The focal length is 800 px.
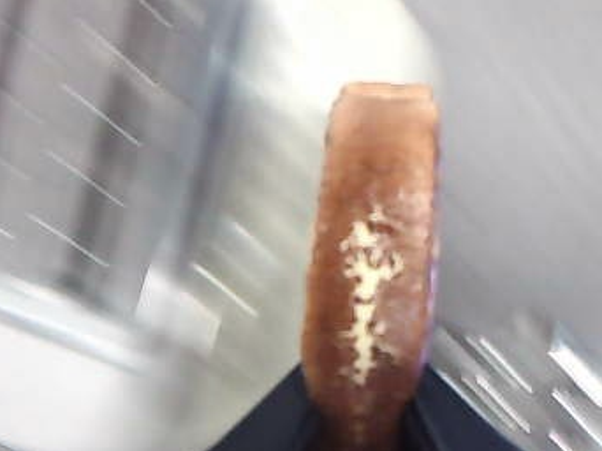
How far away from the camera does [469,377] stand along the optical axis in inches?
16.10

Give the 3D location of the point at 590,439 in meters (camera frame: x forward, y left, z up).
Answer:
(0.378, -0.139, -0.103)

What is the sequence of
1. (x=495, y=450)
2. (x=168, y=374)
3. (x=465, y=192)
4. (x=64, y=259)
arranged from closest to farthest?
(x=495, y=450) → (x=168, y=374) → (x=64, y=259) → (x=465, y=192)

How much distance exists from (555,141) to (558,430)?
0.478 feet

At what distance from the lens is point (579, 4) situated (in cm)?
41.2

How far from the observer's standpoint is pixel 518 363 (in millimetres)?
398

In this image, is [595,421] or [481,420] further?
[595,421]

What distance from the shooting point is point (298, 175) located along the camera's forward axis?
0.32m

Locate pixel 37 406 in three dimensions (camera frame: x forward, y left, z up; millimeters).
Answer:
(299, 94, -65)

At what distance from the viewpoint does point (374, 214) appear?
0.10 metres

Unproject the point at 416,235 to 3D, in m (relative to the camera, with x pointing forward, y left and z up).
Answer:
(0.101, -0.015, -0.001)

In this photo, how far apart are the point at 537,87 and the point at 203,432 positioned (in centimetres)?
24.5

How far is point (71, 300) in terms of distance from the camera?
0.30 m

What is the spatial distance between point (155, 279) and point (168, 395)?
41mm

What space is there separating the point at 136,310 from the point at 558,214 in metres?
0.23

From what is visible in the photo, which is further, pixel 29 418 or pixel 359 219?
pixel 29 418

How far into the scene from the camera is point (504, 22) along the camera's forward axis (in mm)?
429

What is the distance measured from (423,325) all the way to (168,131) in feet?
0.67

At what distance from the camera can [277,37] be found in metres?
0.29

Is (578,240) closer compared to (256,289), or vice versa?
(256,289)

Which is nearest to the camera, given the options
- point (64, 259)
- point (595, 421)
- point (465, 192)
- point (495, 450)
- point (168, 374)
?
point (495, 450)

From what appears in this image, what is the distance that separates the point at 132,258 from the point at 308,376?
0.627 ft

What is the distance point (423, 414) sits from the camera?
0.10m
